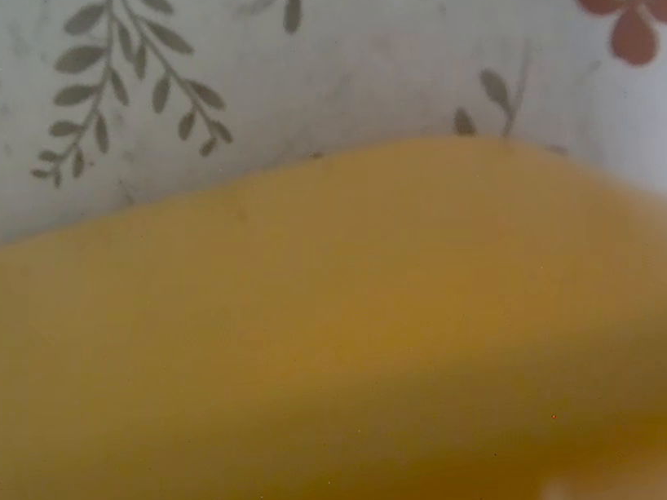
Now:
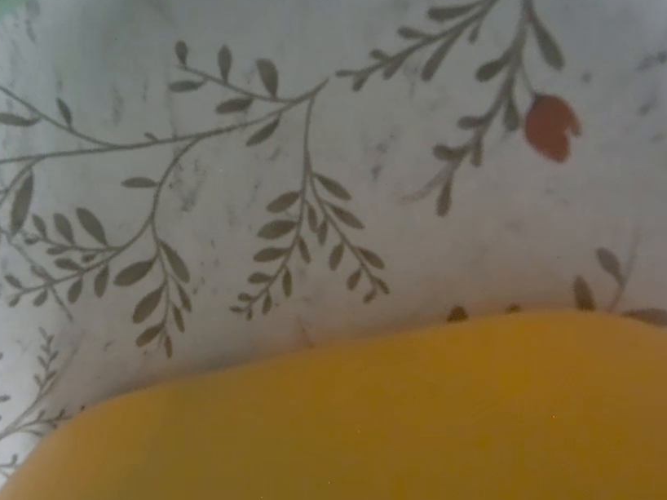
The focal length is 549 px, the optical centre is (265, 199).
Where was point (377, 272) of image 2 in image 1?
[216, 114]
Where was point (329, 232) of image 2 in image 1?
[149, 61]
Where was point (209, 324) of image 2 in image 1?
[7, 195]
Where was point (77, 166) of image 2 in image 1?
out of view
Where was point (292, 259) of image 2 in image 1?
[104, 100]
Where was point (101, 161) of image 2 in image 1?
out of view
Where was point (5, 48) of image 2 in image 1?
out of view
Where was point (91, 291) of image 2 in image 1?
out of view
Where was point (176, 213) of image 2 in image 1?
out of view
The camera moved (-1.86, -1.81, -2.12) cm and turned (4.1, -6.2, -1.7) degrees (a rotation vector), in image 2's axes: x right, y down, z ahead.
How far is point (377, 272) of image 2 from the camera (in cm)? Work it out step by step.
Match in image 1: (216, 114)
Lens distortion: small
Corrected for the turn = (216, 114) rotated by (-4.1, 6.2, 1.7) degrees = (278, 154)
Parallax in y = 154 - 272 = -118 px
Pixels from centre = 154 - 199 = -45 px
Depth = (focal length * move down - pixels from centre * move ahead) / parallax = (549 * (-1.81) - (-45) * (-2.12)) / (-118) = (-993.69 - 95.4) / (-118) = -1089.09 / (-118) = 9.2 cm
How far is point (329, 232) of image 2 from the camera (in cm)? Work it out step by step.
Match in image 1: (149, 61)
Lens distortion: small, but non-square pixels can throw off triangulation
Estimated depth: about 9.9 cm
